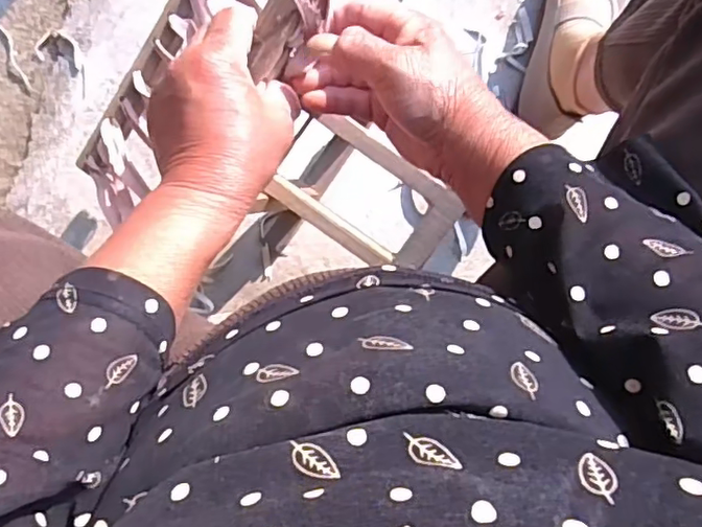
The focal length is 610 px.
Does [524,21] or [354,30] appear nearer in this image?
[354,30]

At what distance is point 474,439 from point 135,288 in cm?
17.4

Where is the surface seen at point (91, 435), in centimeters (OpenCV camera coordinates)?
(-11.0, 7.3, 25.9)

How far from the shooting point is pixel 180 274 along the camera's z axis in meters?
0.303

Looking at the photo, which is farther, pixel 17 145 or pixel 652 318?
pixel 17 145

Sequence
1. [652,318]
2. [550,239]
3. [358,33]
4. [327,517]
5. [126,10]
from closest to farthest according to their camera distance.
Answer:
[327,517] < [652,318] < [550,239] < [358,33] < [126,10]

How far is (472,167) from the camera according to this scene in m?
0.324

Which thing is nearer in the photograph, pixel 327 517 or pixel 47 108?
pixel 327 517

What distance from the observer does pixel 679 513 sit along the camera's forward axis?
0.156 meters

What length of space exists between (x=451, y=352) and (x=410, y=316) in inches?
1.13

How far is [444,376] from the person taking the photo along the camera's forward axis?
0.223m

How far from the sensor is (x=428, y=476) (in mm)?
179

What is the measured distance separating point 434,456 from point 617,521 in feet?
0.177

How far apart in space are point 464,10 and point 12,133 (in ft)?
1.705

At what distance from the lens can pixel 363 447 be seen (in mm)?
197

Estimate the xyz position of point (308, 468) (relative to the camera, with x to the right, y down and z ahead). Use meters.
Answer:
(-0.013, 0.064, 0.192)

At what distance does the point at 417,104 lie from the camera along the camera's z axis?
12.84 inches

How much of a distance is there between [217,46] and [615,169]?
224mm

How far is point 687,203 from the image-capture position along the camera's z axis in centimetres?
30.3

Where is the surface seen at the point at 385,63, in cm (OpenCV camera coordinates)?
(1.8, -10.6, 32.3)

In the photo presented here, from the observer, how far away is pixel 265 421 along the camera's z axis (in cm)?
22.0

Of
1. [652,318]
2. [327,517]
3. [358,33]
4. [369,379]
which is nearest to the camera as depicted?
[327,517]

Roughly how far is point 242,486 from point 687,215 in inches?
9.67
